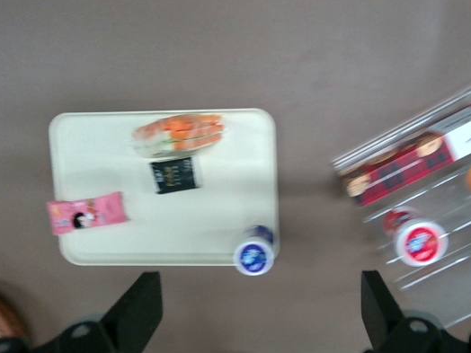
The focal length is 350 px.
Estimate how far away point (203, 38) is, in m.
0.562
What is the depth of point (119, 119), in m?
0.582
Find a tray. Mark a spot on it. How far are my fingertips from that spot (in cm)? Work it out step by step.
Where the fingertips would meet: at (264, 274), depth ~ 15.5 cm
Tray: at (242, 174), depth ~ 58.3 cm
Forward = object depth - fingertip depth = 58.3 - 15.5 = 42.8 cm
Right of the fingertips ~ -6.4 cm
Down from the fingertips ~ -2.2 cm
Total distance = sqrt(forward**2 + right**2 + down**2) = sqrt(42.8**2 + (-6.4)**2 + (-2.2)**2) = 43.3 cm
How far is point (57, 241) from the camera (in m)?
0.612
